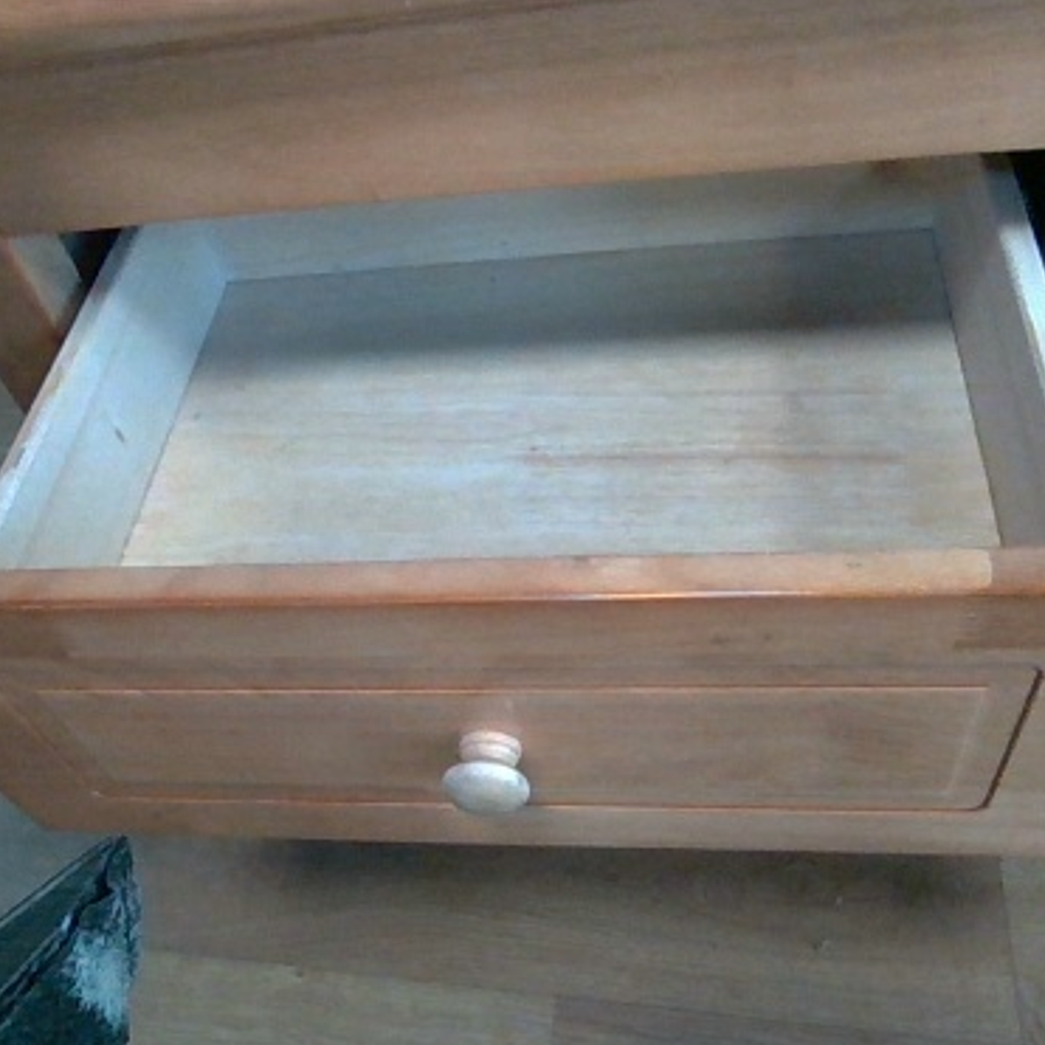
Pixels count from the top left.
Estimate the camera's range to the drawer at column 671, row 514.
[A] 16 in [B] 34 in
A
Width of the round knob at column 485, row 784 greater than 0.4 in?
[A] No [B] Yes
B
